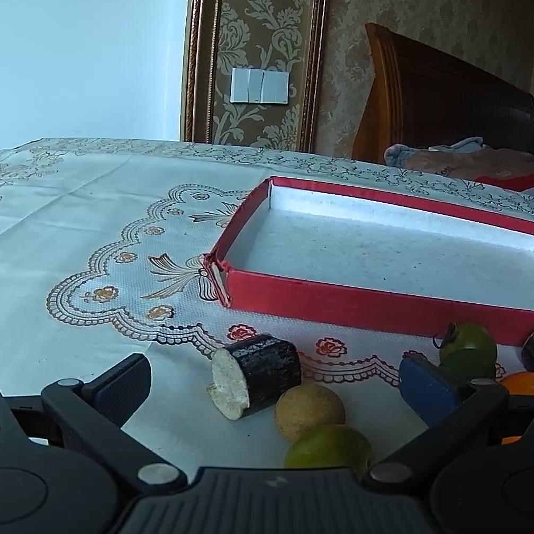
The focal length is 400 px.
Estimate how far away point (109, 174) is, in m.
0.478
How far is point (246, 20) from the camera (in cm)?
84.8
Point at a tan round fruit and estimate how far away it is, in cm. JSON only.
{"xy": [309, 412], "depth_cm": 15.7}
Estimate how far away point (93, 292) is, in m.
0.249
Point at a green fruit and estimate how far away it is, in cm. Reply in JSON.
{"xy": [328, 448], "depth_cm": 13.2}
